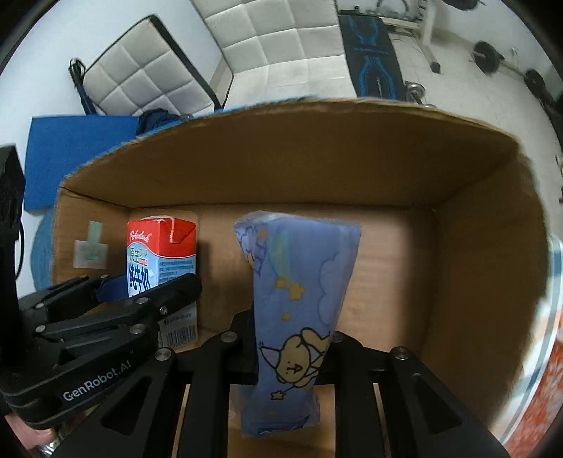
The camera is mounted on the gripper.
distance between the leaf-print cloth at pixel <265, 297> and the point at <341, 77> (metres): not visible
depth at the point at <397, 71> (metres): 0.739
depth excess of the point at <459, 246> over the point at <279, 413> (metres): 0.038
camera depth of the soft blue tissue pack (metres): 0.055
